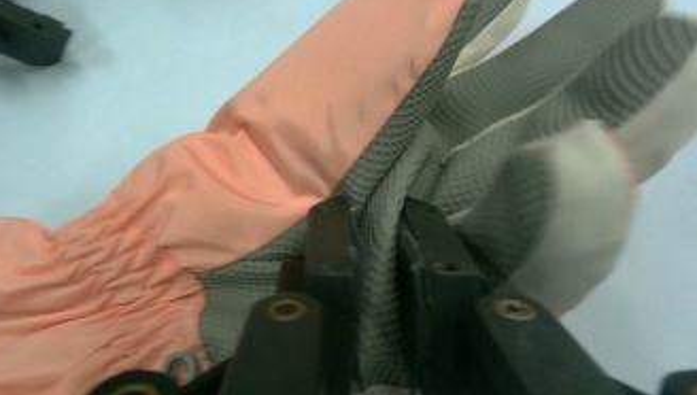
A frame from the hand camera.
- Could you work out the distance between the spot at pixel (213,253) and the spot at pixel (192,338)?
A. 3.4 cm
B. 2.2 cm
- B
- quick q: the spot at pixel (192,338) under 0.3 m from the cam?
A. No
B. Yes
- B
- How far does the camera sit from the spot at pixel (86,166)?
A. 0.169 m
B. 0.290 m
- A
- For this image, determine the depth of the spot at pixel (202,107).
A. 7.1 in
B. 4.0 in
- A
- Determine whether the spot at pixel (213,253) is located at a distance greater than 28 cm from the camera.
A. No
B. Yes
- A
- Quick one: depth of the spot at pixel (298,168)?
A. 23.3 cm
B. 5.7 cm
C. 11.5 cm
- C
